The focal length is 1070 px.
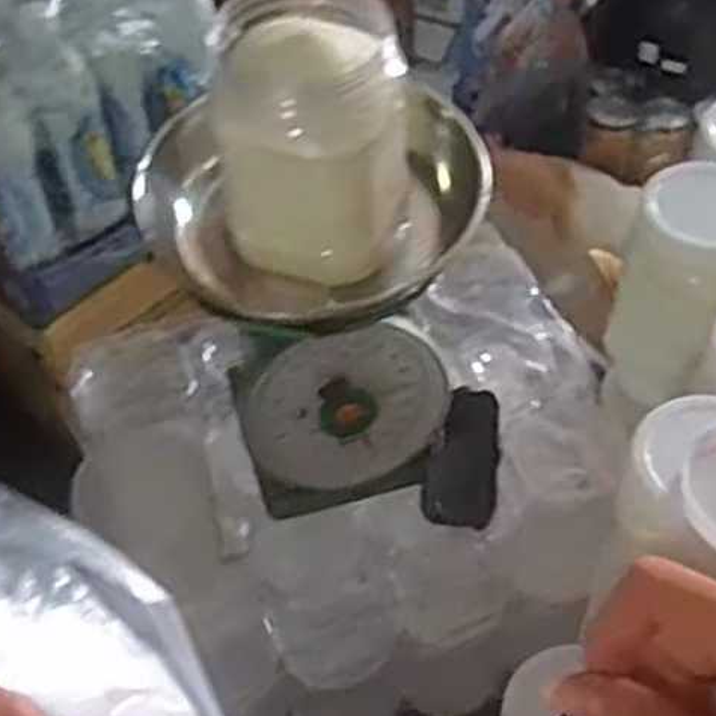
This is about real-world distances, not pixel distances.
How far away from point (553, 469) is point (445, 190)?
0.214 meters

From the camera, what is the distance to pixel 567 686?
0.325m

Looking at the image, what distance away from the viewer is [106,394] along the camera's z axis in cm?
83.8

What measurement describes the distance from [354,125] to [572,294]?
0.663 m

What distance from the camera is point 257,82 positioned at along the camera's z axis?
0.564 m

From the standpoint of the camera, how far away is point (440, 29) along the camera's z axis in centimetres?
133.1

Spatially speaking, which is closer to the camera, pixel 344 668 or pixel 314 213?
pixel 314 213

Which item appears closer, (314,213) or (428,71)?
(314,213)

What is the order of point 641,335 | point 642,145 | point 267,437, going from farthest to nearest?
point 642,145 > point 641,335 > point 267,437

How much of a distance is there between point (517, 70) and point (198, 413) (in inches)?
35.19

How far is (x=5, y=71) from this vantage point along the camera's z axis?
865mm

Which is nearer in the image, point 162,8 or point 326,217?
point 326,217

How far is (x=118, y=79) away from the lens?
3.014 ft

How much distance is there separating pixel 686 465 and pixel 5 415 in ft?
2.684

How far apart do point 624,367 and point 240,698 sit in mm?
415

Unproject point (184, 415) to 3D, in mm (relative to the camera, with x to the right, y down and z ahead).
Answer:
(-135, 47, 847)

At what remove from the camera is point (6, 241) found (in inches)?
35.70

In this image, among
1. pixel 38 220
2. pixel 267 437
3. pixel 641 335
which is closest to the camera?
pixel 267 437

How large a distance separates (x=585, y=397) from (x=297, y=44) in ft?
1.323

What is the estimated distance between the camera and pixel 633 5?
1253 mm

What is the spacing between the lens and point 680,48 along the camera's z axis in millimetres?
1194

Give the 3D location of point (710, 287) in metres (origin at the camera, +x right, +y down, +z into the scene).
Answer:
(0.244, -0.048, 0.741)

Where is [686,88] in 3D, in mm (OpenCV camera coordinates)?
(359, -289, 1199)
